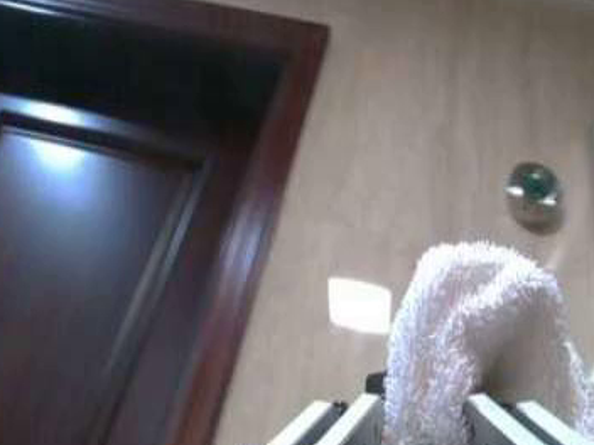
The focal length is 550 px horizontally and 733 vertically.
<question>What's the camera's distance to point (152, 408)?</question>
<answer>835 mm</answer>
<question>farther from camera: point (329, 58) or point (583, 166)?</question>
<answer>Point (329, 58)</answer>
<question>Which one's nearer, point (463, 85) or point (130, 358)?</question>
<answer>Point (130, 358)</answer>
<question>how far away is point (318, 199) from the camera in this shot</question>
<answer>892 mm</answer>
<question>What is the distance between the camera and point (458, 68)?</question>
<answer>1043 mm</answer>
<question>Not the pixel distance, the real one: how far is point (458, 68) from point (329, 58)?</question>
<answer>253 mm</answer>
